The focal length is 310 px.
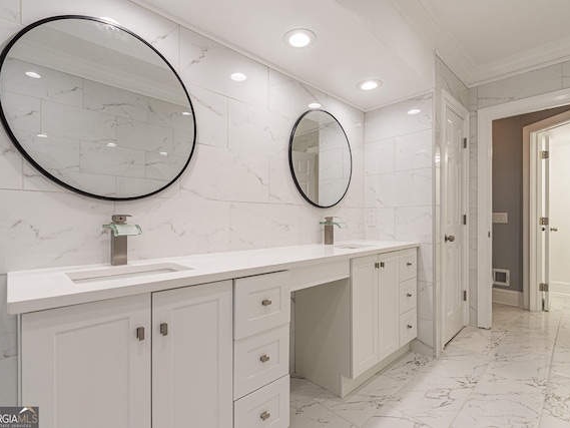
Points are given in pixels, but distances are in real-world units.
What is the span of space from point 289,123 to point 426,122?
113 centimetres

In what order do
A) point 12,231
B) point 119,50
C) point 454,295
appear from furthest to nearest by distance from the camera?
point 454,295 → point 119,50 → point 12,231

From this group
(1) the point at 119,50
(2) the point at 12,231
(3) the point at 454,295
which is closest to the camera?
(2) the point at 12,231

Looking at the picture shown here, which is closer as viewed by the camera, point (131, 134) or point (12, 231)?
point (12, 231)

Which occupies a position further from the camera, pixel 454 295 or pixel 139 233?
pixel 454 295

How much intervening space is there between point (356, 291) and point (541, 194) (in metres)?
2.95

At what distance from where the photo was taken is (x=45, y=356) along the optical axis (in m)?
0.80

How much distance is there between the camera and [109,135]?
1347mm

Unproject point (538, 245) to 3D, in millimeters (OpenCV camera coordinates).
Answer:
(2832, 347, 3333)

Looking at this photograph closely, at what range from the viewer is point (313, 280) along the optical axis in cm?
155

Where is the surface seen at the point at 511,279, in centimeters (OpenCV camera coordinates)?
(279, 80, 369)

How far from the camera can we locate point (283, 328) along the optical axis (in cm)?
136

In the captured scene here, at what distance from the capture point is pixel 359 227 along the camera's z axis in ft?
8.93

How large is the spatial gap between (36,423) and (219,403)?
0.53 metres

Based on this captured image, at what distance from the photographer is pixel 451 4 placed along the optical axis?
6.67ft

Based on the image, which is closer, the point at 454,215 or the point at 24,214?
the point at 24,214

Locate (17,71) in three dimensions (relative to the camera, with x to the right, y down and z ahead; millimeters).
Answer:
(-970, -517, 1154)

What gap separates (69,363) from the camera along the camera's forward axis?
2.73ft

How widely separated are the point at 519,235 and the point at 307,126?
3.11 metres

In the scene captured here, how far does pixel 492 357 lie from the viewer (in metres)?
2.30

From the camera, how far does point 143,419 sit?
95cm

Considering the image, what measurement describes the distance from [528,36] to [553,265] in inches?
135

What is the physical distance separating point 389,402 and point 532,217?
2892 mm
